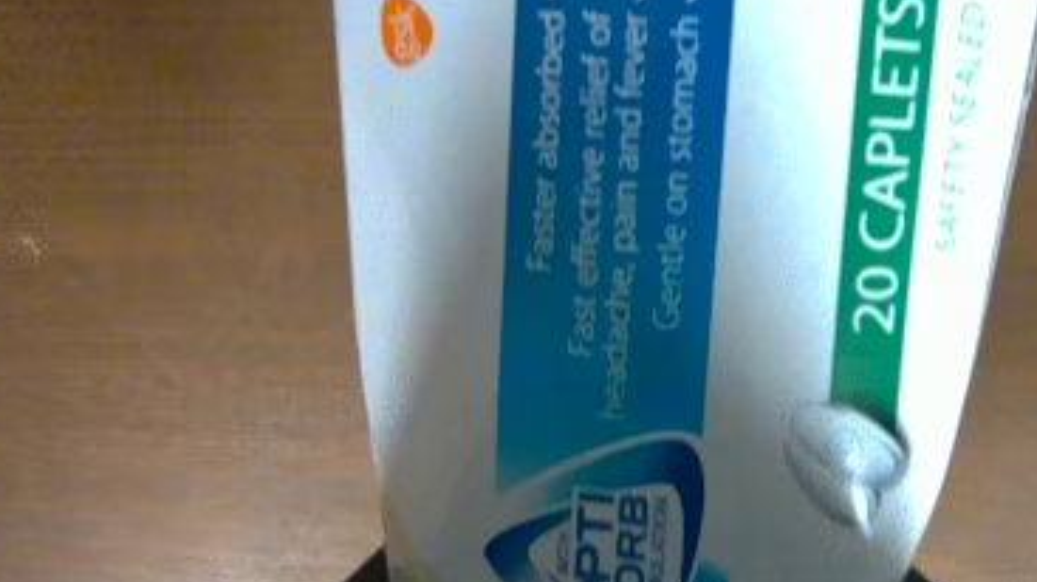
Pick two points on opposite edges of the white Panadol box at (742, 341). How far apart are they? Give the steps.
Real span ≈ 4.7 cm
Edge pixels: (360, 341), (976, 341)
Span in pixels = 976 − 360 = 616 px
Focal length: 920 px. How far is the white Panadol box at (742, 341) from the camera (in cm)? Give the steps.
Distance from the camera = focal length × real span / span in pixels = 920 × 4.7 / 616 = 7.0 cm
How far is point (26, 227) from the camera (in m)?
0.221
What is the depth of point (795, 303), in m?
0.067
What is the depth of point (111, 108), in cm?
21.5
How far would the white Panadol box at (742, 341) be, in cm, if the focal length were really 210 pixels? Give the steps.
Distance from the camera = focal length × real span / span in pixels = 210 × 4.7 / 616 = 1.6 cm
